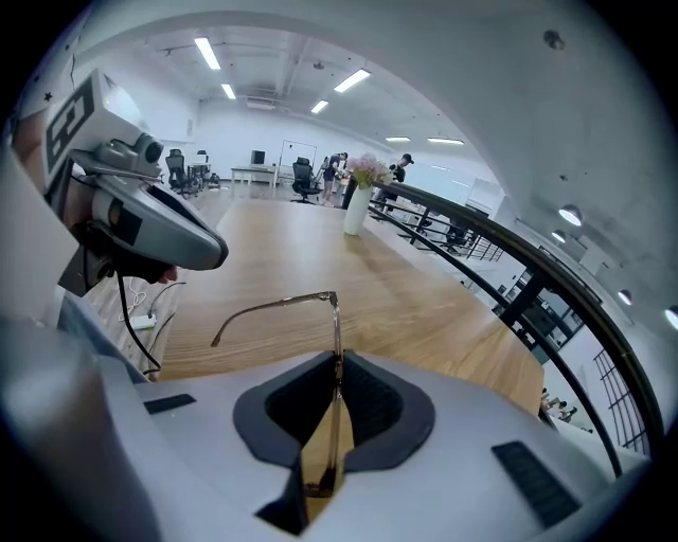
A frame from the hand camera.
greater camera distance (the surface at <208, 242>, the surface at <438, 154>): surface at <438, 154>
further back: the surface at <447, 191> or the surface at <449, 241>: surface at <447, 191>
depth to the surface at <202, 179> (cm): 351
farther one between the surface at <226, 144> and the surface at <325, 284>: surface at <226, 144>
distance between the surface at <447, 191> and the surface at <449, 241> (cm): 204
